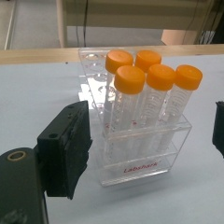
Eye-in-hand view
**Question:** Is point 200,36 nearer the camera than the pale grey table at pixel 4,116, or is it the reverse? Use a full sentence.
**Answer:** Of the two, point 200,36 and the pale grey table at pixel 4,116, the one nearest the camera is the pale grey table at pixel 4,116.

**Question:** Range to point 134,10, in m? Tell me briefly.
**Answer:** The camera is separated from point 134,10 by 1.481 m.

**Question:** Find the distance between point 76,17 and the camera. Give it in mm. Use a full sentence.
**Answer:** From the viewpoint of this photo, point 76,17 is 1411 mm away.

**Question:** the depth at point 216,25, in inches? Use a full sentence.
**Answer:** Seen from the camera, point 216,25 lies at a depth of 65.6 in.

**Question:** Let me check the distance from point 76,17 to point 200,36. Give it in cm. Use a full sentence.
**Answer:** The actual distance between point 76,17 and point 200,36 is close to 108.1 cm.

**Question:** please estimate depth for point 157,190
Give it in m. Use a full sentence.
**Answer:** In this image, the depth of point 157,190 is roughly 0.204 m.

